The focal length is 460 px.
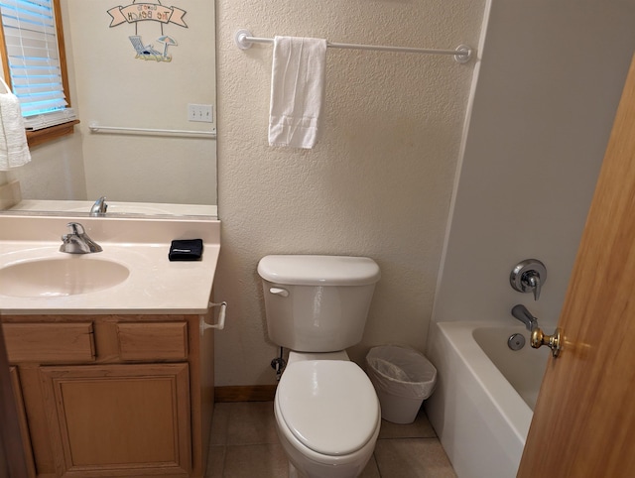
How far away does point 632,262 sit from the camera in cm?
77

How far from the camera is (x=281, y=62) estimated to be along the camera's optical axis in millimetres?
1529

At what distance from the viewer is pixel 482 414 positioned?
163cm

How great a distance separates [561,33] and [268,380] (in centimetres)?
183

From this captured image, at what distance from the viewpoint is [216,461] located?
71.3 inches

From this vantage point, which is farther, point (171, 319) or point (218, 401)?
point (218, 401)

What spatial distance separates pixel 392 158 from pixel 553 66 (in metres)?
0.66

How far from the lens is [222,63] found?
161 cm

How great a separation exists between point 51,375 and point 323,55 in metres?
1.32

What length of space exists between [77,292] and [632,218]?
1.65 meters

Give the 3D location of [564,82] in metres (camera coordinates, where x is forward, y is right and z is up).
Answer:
(1.70, 0.91, 0.58)

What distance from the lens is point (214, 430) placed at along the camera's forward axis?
6.45 feet

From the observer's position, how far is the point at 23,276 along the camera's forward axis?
156cm

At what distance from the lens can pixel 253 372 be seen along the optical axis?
2.09 meters

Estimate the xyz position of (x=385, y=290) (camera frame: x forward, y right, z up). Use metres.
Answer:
(2.01, 0.30, -0.22)

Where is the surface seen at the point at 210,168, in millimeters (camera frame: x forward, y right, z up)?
(1745, -405, 270)

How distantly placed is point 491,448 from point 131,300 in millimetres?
1273

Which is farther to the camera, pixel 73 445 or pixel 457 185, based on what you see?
pixel 457 185

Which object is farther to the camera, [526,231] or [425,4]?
[526,231]

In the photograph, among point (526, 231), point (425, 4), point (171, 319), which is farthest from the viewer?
point (526, 231)

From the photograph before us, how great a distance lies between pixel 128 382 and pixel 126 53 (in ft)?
3.65

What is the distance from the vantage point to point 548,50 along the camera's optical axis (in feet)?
5.43

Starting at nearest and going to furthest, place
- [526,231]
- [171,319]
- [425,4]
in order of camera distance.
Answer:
[171,319] → [425,4] → [526,231]
